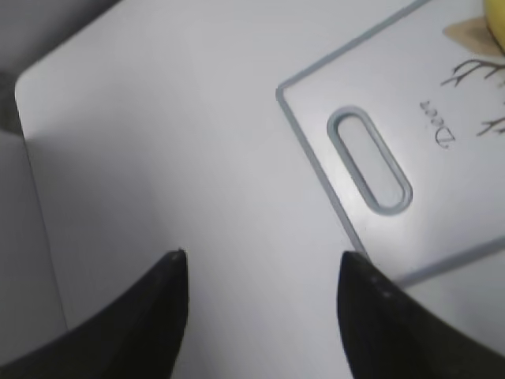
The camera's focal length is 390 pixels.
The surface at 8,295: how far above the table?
0.062m
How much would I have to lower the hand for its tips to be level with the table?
0.235m
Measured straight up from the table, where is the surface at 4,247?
0.058m
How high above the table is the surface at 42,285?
0.020m
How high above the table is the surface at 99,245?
0.000m
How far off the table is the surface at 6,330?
0.071m
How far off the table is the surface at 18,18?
0.048m
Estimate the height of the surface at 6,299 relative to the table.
0.065m
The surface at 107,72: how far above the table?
0.000m
